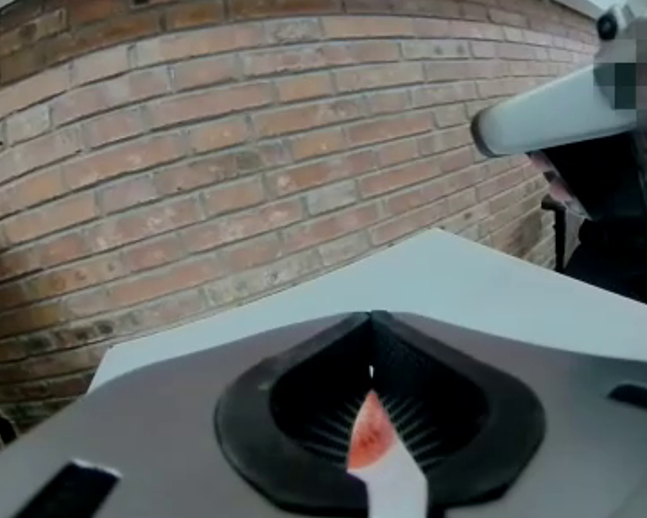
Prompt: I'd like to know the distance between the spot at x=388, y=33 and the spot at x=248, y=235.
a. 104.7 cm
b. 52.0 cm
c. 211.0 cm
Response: b

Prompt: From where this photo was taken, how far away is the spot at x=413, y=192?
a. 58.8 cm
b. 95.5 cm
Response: a

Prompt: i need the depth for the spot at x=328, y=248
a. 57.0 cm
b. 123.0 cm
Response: a

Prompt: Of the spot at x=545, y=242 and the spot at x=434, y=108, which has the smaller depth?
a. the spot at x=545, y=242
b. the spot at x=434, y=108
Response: b

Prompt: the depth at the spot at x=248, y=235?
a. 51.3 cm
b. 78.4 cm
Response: a

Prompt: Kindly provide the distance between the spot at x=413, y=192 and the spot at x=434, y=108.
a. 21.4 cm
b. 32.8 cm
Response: a

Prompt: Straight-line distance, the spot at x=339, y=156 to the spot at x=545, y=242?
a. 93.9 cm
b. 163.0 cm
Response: a

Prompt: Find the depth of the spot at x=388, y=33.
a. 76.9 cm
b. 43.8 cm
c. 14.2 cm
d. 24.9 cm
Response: b

